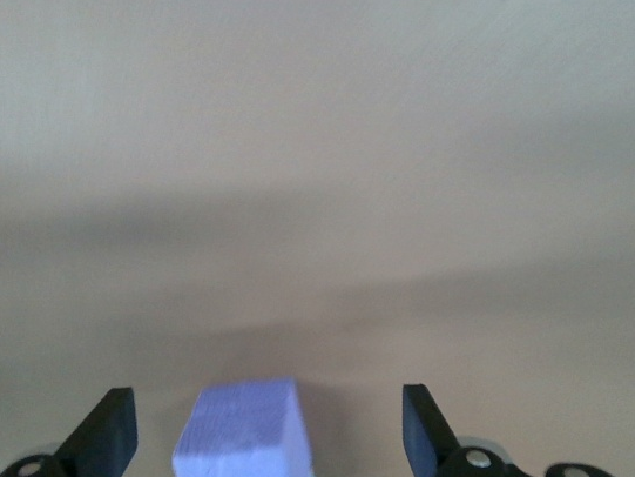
Query: What distance separates the purple block at x=247, y=442 from the camera in centimetres? Digits only.
Result: 22
Query: Across and up/down, how far is the purple block at x=247, y=442 from where the TCP is pointing in centimetres? Digits only. Positive means right and up.
Result: [-1, -5]
